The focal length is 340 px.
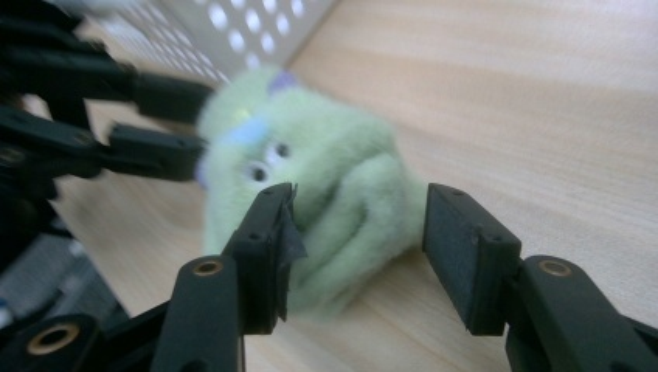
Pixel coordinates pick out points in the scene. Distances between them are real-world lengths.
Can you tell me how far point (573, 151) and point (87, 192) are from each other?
29.4 cm

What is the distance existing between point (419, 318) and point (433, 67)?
4.61 inches

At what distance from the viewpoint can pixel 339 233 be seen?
8.9cm

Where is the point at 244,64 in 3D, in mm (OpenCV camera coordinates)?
(-47, -68, 188)

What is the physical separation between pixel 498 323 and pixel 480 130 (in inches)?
3.53

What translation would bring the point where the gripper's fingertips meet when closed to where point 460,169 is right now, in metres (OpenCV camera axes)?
(0.044, -0.013, 0.024)

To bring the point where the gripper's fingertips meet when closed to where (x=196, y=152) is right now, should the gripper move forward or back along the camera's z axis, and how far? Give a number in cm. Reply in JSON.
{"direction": "forward", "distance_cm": 3.3}

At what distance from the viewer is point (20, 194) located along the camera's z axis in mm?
123

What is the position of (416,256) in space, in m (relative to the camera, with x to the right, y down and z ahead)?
(0.034, 0.027, 0.128)

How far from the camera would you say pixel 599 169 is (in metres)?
0.115

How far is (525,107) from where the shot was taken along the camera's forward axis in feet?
0.448

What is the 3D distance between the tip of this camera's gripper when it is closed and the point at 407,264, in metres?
0.035

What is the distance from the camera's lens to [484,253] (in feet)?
0.223

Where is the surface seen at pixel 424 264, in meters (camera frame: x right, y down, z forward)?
(0.036, 0.029, 0.125)

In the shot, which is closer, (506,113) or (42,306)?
(506,113)

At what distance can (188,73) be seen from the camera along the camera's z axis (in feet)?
0.810

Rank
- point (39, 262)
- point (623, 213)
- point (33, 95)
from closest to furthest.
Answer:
point (623, 213)
point (33, 95)
point (39, 262)

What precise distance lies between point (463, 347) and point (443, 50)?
135 millimetres

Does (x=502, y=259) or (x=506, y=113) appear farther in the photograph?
(x=506, y=113)

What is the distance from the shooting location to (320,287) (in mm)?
93

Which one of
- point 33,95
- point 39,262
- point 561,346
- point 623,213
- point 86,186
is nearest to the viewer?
point 561,346

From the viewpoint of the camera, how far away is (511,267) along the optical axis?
68 millimetres

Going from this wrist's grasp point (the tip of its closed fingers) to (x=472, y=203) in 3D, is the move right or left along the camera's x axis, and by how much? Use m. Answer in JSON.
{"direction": "right", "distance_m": 0.027}

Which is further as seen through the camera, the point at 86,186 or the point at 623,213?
the point at 86,186

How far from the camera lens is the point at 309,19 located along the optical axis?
0.210 meters
